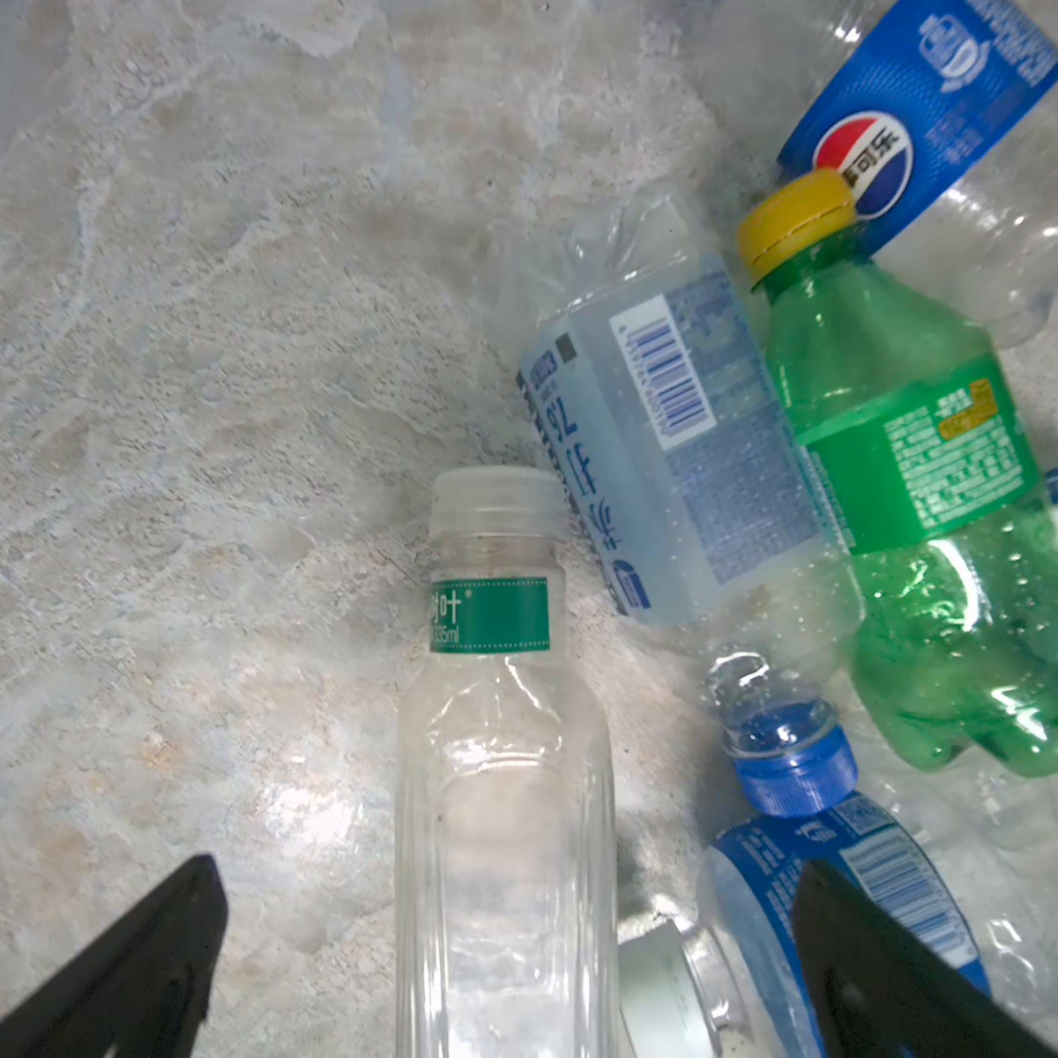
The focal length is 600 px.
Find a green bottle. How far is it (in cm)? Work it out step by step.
Position in the image: (987, 659)
Endpoints: (788, 186), (1031, 776)
Size in pixels = √((1031 − 788)² + (776 − 186)²) = 638 px
Real size ≈ 15.9 cm
Depth = focal length × real size / size in pixels = 600 × 15.9 / 638 = 15.0 cm
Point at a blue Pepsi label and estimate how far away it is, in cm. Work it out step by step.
Position in the image: (951, 68)
Endpoints: (858, 47), (976, 161)
Size in pixels = √((976 − 858)² + (161 − 47)²) = 164 px
Real size ≈ 4.0 cm
Depth = focal length × real size / size in pixels = 600 × 4.0 / 164 = 14.6 cm
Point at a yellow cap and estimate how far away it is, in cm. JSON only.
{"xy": [810, 211], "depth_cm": 15.9}
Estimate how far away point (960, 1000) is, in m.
0.065
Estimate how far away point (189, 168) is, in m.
0.193
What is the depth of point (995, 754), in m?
0.158
